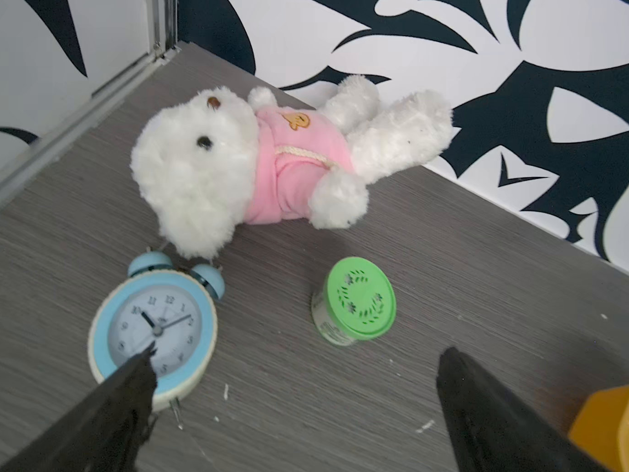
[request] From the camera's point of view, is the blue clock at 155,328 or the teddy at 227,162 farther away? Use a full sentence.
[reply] Given the teddy at 227,162 and the blue clock at 155,328, the farther one from the lens is the teddy.
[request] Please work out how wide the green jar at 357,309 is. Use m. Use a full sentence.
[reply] Width-wise, the green jar at 357,309 comes in at 0.069 meters.
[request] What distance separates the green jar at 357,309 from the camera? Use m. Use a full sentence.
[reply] The green jar at 357,309 sits 0.271 meters from the camera.
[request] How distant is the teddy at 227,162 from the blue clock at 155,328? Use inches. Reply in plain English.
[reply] Straight-line distance, the blue clock at 155,328 to the teddy at 227,162: 4.9 inches.
